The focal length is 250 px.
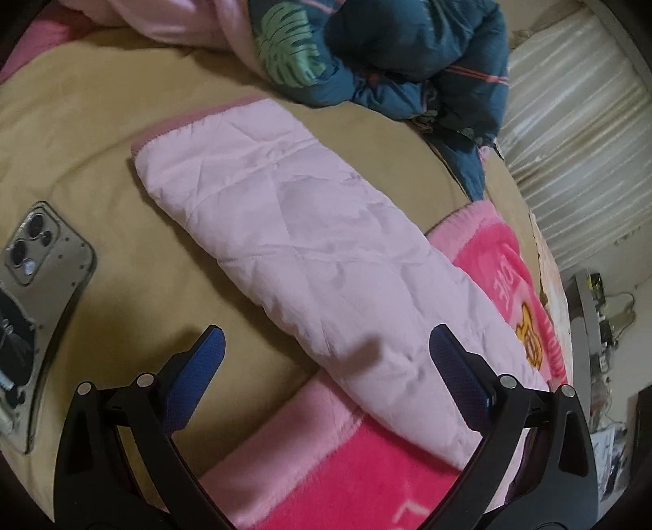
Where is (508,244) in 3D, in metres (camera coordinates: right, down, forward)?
(0.350, -0.029, 0.389)

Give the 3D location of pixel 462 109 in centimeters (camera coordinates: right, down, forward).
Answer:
(25.5, -28.1, 35.5)

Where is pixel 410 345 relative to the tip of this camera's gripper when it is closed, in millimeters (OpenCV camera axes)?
(52, 16, 9)

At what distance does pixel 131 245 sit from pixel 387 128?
14.68 inches

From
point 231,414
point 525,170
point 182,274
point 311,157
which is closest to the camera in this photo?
point 231,414

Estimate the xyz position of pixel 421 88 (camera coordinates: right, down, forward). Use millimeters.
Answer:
(171, -308, 350)

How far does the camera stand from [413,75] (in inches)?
12.36

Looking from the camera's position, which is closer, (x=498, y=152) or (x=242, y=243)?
(x=242, y=243)

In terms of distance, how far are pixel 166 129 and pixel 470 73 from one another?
1.454 feet

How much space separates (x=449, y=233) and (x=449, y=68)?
1.020 feet

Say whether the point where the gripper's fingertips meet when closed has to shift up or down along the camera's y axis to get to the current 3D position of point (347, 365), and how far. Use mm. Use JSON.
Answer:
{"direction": "down", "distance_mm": 21}

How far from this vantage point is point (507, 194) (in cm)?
73.5

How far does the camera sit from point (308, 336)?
124mm

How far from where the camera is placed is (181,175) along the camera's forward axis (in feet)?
0.418

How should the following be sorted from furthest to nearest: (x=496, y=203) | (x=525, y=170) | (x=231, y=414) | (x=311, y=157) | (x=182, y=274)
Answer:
(x=525, y=170)
(x=496, y=203)
(x=311, y=157)
(x=182, y=274)
(x=231, y=414)

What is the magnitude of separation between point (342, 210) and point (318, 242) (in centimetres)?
3.7

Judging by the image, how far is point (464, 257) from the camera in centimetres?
28.3

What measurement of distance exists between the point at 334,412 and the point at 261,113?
0.224 m

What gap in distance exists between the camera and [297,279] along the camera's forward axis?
125mm

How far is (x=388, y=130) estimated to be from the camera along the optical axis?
34.9 centimetres

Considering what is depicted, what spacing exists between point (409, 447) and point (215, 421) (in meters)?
0.137

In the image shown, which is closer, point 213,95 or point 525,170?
point 213,95

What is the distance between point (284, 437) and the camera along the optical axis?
0.110 metres

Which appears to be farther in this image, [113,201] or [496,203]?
[496,203]

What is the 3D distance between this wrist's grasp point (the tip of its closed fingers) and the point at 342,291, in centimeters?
2.1

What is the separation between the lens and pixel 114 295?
10.1 cm

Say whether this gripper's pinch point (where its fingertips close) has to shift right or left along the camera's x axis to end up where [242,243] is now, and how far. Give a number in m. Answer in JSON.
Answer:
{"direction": "left", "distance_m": 0.042}
